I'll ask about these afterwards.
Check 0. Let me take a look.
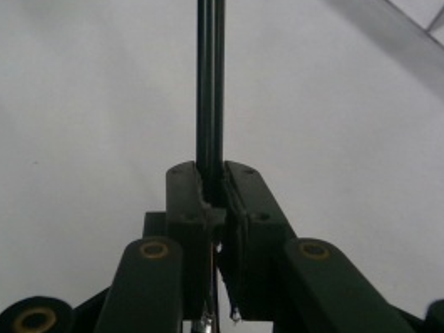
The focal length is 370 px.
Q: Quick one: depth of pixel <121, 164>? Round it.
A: 8 in
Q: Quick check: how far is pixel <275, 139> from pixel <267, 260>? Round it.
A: 5 in
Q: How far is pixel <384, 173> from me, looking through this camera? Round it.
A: 7 in
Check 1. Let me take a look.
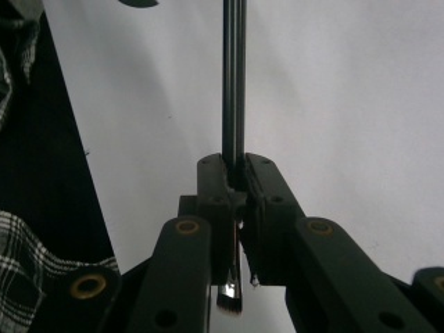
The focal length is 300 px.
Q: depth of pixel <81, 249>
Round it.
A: 8 in
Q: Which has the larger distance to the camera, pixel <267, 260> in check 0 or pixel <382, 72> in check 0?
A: pixel <382, 72> in check 0
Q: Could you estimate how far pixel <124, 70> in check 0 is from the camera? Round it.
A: 9 in
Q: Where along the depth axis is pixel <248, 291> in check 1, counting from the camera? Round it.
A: 7 in
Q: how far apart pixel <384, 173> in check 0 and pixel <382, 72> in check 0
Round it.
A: 2 in
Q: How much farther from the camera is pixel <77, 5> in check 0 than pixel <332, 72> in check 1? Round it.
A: 2 in
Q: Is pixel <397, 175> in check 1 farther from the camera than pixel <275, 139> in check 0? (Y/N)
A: N
